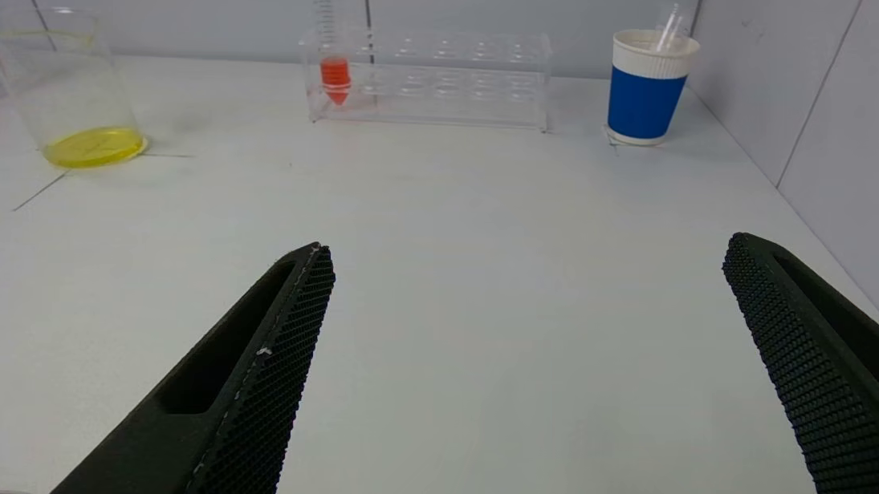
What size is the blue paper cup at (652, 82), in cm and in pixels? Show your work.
True span ≈ 11.0 cm
Edges: (648, 145), (657, 31)
Apparent span = √((657 − 648)² + (145 − 31)²) = 114 px
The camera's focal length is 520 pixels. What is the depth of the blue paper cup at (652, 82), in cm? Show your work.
Depth = focal length × true span / apparent span = 520 × 11.0 / 114 = 50.2 cm
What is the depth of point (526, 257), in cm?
35.8
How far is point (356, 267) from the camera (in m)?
0.340
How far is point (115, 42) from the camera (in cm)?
65.0
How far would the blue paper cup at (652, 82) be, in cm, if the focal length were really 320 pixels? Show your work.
Depth = focal length × true span / apparent span = 320 × 11.0 / 114 = 30.9 cm
